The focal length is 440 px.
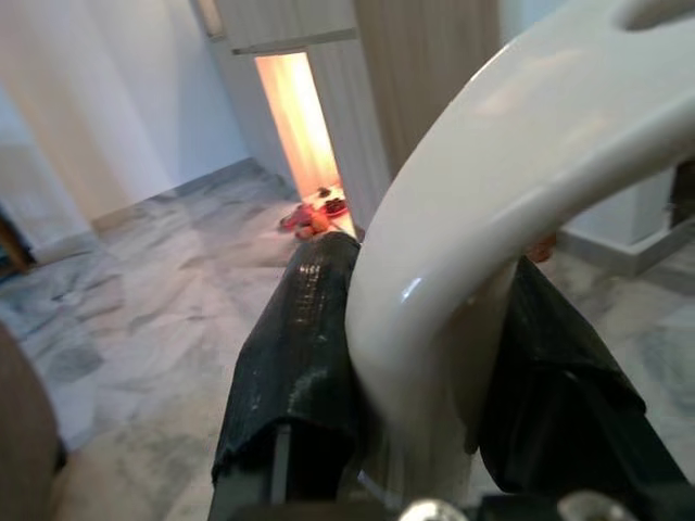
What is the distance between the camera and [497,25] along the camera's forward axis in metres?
1.181

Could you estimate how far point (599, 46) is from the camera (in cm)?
7.1

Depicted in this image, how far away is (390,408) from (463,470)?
21 millimetres

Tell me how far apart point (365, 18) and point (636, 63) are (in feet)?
3.601

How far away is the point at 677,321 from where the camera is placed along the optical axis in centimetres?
103.9

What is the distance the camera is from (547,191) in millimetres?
71

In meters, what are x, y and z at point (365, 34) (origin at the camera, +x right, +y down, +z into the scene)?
(0.042, -0.522, 1.047)

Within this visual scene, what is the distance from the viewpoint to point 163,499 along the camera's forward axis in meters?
0.976

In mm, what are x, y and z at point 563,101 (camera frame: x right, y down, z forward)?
(35, -25, 72)

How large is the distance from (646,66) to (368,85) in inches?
44.63

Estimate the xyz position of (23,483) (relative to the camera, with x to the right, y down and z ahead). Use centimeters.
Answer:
(-65.9, 46.8, 89.7)

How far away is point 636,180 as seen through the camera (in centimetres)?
7.4

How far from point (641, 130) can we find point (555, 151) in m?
0.011

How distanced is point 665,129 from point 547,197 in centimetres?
1.7

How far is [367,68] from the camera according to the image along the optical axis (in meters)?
1.091

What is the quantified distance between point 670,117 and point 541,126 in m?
0.018

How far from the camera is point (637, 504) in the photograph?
69 millimetres

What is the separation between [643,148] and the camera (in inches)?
2.52
